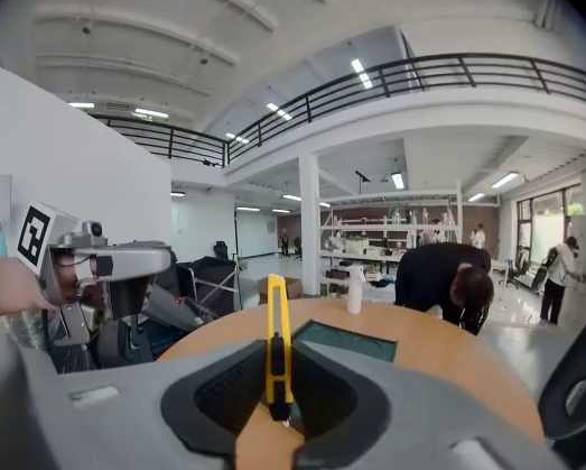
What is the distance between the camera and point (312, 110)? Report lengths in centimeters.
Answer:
269.0 cm
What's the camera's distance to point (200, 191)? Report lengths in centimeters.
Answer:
451.0 cm
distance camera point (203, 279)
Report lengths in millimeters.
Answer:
1320 mm
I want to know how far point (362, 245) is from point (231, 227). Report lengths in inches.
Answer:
164.9 in
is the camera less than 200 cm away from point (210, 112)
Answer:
no
